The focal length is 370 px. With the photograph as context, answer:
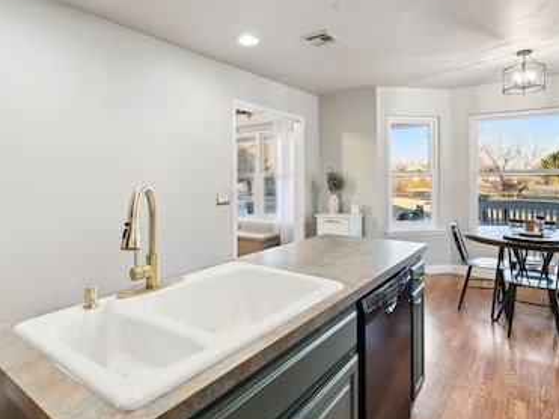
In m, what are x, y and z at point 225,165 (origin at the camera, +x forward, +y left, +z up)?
(3.63, 0.54, 0.46)

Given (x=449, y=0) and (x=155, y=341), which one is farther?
(x=449, y=0)

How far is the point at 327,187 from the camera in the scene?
17.0 ft

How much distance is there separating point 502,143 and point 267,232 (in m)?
3.39

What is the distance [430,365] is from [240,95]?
296 centimetres

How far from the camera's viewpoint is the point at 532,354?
112 inches

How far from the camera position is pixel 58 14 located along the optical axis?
2.32m

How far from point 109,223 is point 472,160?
438 cm

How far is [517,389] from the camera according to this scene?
7.91ft

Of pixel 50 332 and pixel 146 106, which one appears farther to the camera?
pixel 146 106

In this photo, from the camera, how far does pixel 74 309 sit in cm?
121

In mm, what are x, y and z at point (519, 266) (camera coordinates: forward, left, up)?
(3522, -2296, -524)

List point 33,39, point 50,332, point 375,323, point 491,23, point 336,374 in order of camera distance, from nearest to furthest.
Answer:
point 50,332 < point 336,374 < point 375,323 < point 33,39 < point 491,23

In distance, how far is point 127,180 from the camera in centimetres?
278

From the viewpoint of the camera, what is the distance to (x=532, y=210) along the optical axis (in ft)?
14.9

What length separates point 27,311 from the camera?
2.33 meters

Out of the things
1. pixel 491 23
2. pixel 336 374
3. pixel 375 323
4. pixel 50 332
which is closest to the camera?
pixel 50 332

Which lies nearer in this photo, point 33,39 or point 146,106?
point 33,39

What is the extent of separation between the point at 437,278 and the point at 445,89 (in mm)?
2506

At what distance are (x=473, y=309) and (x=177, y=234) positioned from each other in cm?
296

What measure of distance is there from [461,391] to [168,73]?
317 cm

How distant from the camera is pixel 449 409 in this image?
7.39 ft

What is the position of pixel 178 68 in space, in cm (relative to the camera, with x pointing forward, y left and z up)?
(311, 88, 124)
